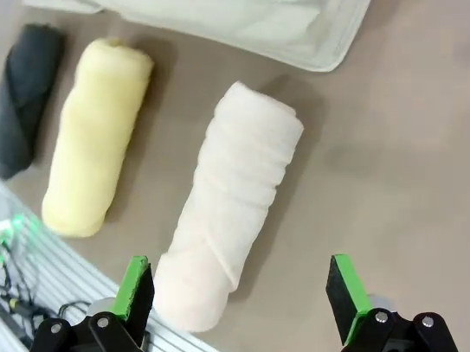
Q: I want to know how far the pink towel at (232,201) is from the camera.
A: It's 25 cm away.
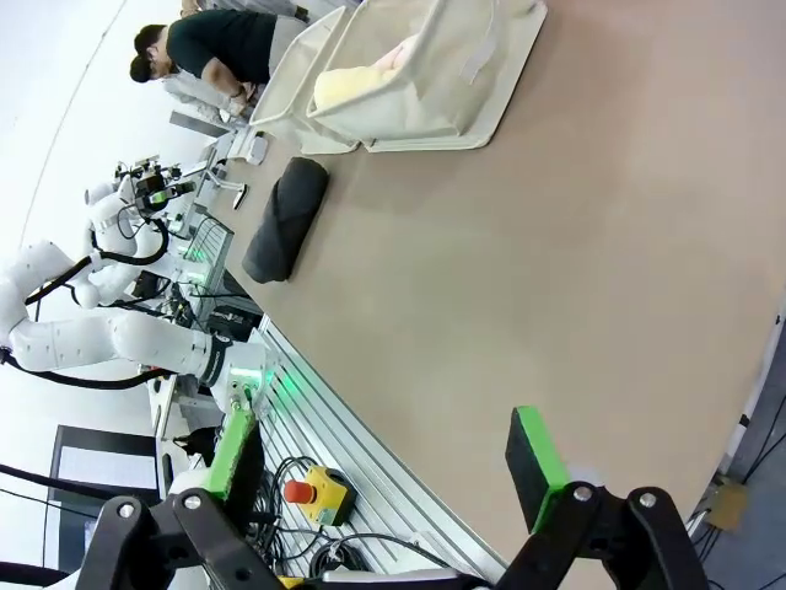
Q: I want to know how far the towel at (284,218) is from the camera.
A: It's 71 cm away.
